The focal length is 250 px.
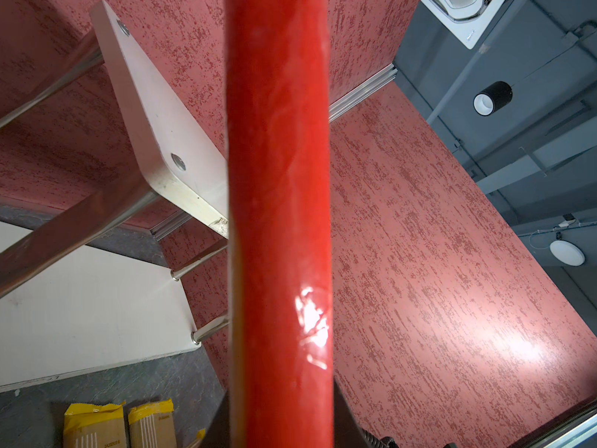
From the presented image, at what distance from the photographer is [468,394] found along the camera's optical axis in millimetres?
723

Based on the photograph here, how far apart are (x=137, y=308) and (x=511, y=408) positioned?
0.961 m

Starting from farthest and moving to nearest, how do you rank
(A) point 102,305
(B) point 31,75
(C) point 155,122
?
1. (A) point 102,305
2. (B) point 31,75
3. (C) point 155,122

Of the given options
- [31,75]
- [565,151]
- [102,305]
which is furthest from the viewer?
[565,151]

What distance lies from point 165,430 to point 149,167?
495mm

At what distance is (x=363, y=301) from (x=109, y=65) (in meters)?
0.757

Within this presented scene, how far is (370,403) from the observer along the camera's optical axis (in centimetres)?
73.2

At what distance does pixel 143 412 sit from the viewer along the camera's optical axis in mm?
411

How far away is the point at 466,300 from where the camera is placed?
75.8cm

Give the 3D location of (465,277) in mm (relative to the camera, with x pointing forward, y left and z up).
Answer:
(767, -481, -144)

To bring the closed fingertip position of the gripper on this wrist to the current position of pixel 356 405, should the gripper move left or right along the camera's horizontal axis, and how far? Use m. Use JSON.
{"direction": "right", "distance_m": 0.168}

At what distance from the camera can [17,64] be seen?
0.282 meters

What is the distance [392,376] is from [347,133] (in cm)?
70.6

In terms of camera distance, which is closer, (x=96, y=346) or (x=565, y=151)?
(x=96, y=346)

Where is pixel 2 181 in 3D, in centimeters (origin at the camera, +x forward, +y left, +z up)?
(38.8, 49.7, 6.7)

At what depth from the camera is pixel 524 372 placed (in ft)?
2.375

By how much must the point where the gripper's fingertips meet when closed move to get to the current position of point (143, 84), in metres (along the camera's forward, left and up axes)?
(0.088, 0.111, 0.149)

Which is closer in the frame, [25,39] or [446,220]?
[25,39]

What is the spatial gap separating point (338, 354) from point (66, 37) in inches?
33.08

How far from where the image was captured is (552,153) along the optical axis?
2096mm

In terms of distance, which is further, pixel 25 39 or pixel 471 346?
pixel 471 346

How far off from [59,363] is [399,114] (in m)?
0.977

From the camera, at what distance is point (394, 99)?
2.827 ft

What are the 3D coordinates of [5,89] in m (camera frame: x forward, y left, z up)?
(0.294, 0.373, 0.160)

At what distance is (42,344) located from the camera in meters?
0.285

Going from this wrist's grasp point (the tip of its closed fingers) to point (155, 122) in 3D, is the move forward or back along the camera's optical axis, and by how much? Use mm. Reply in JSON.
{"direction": "forward", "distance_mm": 67}

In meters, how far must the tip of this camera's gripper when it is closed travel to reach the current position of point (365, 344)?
0.745
